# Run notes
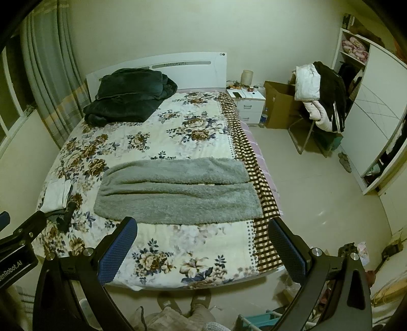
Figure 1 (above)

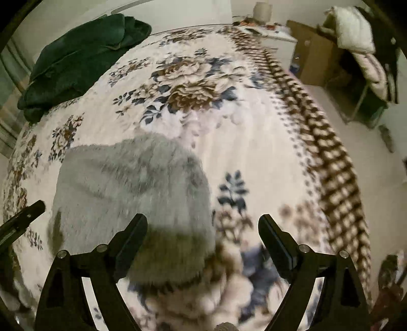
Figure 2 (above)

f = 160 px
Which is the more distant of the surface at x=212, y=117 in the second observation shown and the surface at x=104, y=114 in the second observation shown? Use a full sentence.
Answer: Given the surface at x=212, y=117 in the second observation shown and the surface at x=104, y=114 in the second observation shown, the farther one from the lens is the surface at x=104, y=114 in the second observation shown.
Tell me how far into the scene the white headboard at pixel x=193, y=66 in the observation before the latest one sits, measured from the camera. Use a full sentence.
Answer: The camera sees the white headboard at pixel x=193, y=66 in the observation before the latest one at a depth of 60.2 inches.
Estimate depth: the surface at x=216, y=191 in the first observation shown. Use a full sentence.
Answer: The camera sees the surface at x=216, y=191 in the first observation shown at a depth of 31.9 inches.
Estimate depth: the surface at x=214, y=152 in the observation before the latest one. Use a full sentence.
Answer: The surface at x=214, y=152 in the observation before the latest one sits 39.7 inches from the camera.
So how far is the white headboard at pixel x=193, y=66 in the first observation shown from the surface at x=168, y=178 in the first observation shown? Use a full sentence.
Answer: The estimated distance from the surface at x=168, y=178 in the first observation shown to the white headboard at pixel x=193, y=66 in the first observation shown is 57.0 inches.
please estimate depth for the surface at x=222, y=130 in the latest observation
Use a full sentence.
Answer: In camera coordinates, the surface at x=222, y=130 in the latest observation has a depth of 13.6 inches.
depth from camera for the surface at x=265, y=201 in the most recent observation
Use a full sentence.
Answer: The distance from the camera to the surface at x=265, y=201 in the most recent observation is 10.9 inches.
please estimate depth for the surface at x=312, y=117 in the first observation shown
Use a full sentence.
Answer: Measured from the camera, the surface at x=312, y=117 in the first observation shown is 51.4 inches away.
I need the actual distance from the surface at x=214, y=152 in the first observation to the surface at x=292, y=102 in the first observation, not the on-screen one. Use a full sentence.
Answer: The distance of the surface at x=214, y=152 in the first observation from the surface at x=292, y=102 in the first observation is about 57.7 inches.
